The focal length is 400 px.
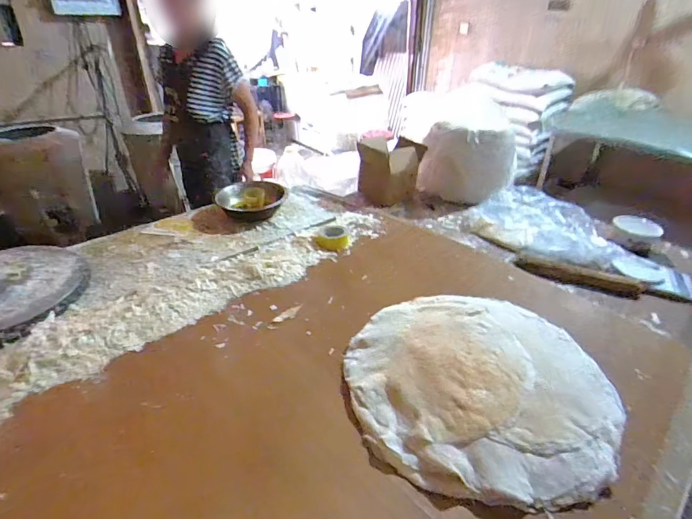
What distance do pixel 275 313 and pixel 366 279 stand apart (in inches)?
10.73

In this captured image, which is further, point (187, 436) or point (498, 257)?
point (498, 257)

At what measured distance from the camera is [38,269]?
1068 millimetres

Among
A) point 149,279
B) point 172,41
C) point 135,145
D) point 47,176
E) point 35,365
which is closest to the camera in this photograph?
point 35,365

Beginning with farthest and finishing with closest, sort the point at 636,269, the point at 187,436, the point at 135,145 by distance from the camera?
the point at 135,145
the point at 636,269
the point at 187,436

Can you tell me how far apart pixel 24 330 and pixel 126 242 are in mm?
449

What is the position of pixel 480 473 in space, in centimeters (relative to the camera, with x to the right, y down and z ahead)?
(21.7, 34.6, 64.1)

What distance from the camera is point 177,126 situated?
191.5 cm

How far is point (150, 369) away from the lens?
0.837m

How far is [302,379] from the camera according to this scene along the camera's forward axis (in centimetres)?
82.6

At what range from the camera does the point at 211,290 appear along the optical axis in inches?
41.99

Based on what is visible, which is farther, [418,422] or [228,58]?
[228,58]

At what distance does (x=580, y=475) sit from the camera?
651mm

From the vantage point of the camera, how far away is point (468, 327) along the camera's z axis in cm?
88.6

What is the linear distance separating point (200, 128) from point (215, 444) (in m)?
1.578

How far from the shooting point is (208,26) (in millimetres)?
1592

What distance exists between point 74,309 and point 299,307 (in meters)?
0.552

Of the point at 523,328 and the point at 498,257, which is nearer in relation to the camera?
the point at 523,328

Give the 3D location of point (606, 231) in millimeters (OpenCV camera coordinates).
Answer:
(1019, -109, 1549)

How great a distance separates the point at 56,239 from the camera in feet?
7.066

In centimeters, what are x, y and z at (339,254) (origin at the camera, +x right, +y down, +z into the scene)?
(-2.0, -1.6, 126.6)

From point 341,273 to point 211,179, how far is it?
3.766 ft

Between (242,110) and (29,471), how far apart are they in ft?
5.212
